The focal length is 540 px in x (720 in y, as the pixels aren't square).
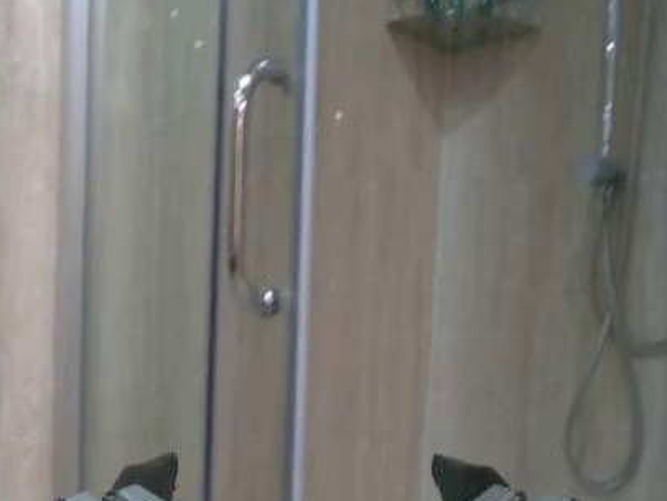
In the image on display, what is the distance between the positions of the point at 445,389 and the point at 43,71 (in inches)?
36.79

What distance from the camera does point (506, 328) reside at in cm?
114.5

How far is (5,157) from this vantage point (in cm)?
65.3

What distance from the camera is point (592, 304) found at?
1033mm

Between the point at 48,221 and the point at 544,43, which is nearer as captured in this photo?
the point at 48,221

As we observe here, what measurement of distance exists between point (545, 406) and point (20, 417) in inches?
36.83

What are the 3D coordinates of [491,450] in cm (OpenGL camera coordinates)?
(33.2, -32.1, -115.7)

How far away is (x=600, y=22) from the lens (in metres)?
1.012

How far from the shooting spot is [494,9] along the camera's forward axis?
3.645 feet

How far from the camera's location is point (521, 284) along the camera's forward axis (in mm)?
1126

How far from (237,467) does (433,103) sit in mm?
712

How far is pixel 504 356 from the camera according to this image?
1.146 meters

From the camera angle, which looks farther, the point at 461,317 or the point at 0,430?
the point at 461,317

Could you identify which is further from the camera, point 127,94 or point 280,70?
point 127,94

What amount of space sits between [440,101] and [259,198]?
1.717ft

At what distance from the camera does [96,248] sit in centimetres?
69.5

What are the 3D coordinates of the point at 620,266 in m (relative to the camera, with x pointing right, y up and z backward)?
(0.497, -0.023, -0.992)

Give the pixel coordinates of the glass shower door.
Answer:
[257, 188]
